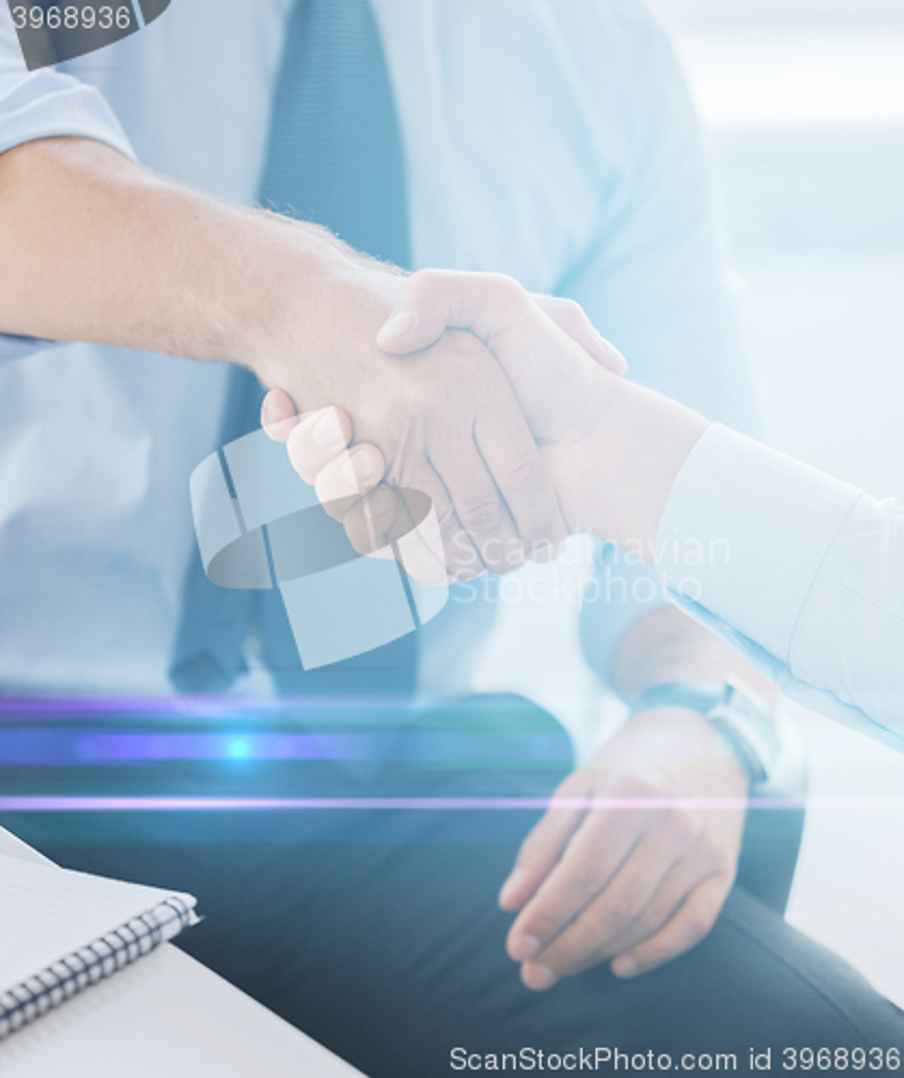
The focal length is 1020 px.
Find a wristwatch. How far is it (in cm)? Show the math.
Pixel: (726, 719)
Opposite edges: (652, 686), (779, 749)
Size in pixels = sqrt((779 - 652)**2 + (749 - 686)**2) = 142 px
Real size ~ 6.5 cm
Depth = focal length * real size / size in pixels = 1020 * 6.5 / 142 = 46.7 cm
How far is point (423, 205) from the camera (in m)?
0.450
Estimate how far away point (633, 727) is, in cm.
46.4
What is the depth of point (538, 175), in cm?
46.6
